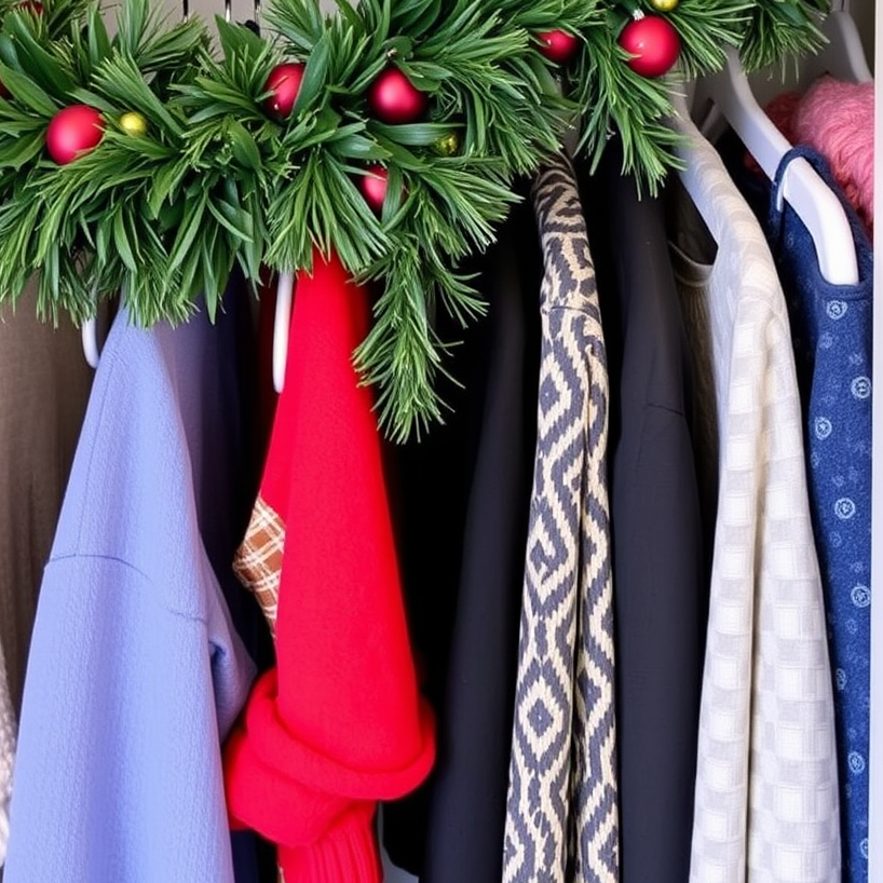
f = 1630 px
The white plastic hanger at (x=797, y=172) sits 1.27 meters from the camera.
